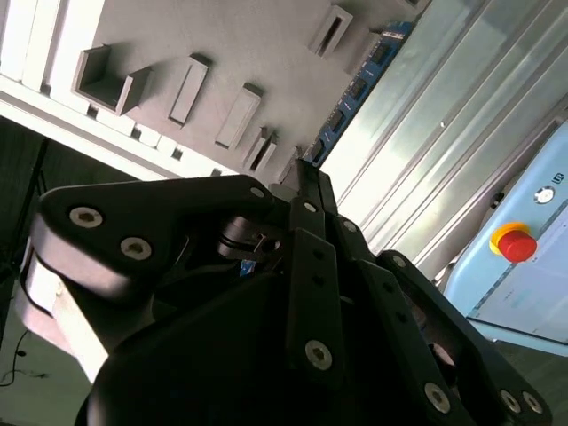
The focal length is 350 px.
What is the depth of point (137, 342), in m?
0.061
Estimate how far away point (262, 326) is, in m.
0.075
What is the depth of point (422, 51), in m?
0.284
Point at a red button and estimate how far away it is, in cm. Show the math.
Location: (517, 246)
Edges: (505, 234), (529, 258)
Apparent size = sqrt((529 - 505)**2 + (258 - 234)**2) = 34 px
True size ~ 3.0 cm
Distance from the camera = focal length * true size / apparent size = 350 * 3.0 / 34 = 30.9 cm
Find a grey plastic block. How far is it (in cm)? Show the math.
Location: (198, 68)
Edges: (177, 123), (200, 57)
Apparent size = sqrt((200 - 177)**2 + (123 - 57)**2) = 70 px
True size ~ 5.6 cm
Distance from the camera = focal length * true size / apparent size = 350 * 5.6 / 70 = 28.0 cm
